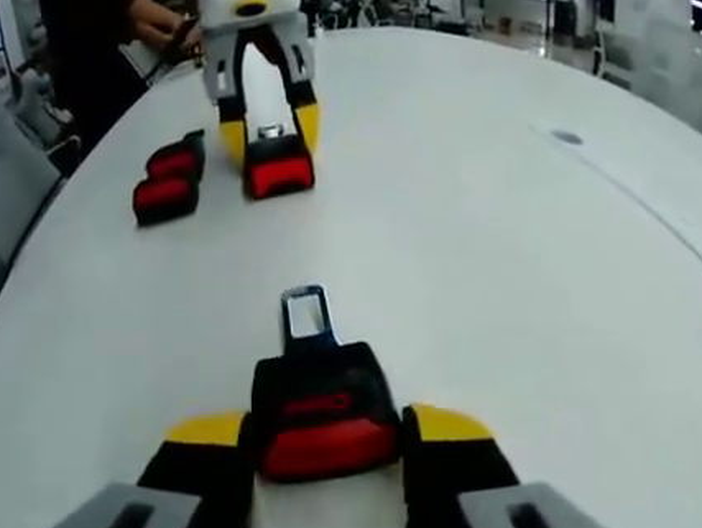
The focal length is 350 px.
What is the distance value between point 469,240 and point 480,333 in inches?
2.68

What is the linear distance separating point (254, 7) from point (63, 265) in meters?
0.250

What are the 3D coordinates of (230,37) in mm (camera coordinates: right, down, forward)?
(-94, -186, 227)

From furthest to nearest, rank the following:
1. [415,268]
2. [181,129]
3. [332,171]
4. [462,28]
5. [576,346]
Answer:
[462,28]
[181,129]
[332,171]
[415,268]
[576,346]

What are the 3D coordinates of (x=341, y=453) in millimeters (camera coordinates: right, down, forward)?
(-2, 59, 98)

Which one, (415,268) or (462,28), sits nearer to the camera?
(415,268)

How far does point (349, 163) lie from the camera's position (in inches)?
11.27

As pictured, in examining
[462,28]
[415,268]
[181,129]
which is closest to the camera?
[415,268]

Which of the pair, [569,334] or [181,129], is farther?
[181,129]

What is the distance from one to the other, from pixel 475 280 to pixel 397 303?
4.6 cm

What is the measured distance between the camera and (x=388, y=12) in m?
4.811

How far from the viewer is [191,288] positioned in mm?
186

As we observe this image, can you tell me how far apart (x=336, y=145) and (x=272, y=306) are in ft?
0.657

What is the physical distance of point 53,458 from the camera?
0.101 metres

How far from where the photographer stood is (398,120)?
363 mm

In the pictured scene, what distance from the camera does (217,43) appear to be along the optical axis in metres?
0.227

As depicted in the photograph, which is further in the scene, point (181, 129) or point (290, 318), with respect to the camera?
point (181, 129)

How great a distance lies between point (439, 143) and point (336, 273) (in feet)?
0.632

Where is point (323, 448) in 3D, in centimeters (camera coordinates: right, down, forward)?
(-0.8, 5.7, 9.7)

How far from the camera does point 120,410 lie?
4.99 inches

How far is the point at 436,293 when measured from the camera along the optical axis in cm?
17.5

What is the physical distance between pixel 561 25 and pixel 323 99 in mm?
6229

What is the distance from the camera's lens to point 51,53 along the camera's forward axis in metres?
0.685
